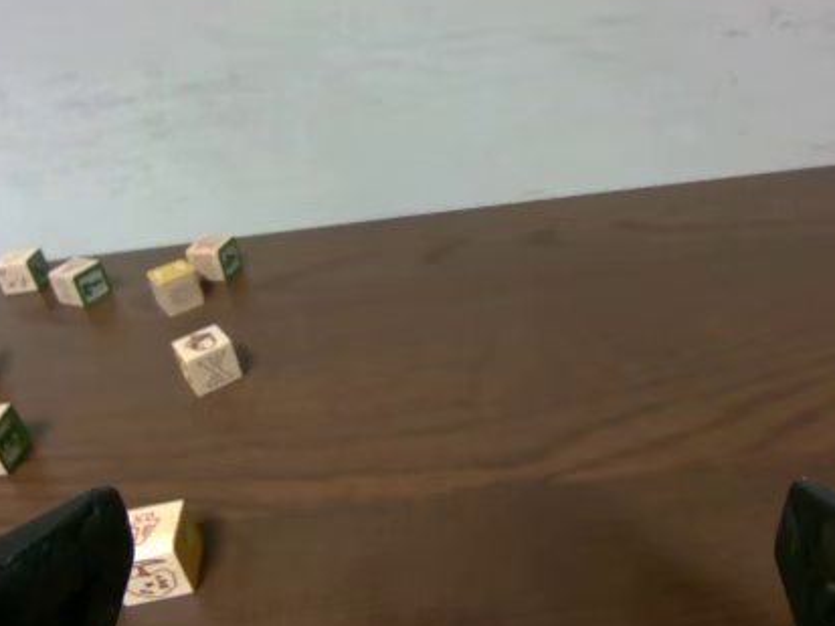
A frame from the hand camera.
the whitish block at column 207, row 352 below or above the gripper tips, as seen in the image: above
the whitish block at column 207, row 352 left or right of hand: left
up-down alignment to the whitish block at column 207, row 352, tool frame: down 0.13 m
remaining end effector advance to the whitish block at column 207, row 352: 0.28 m
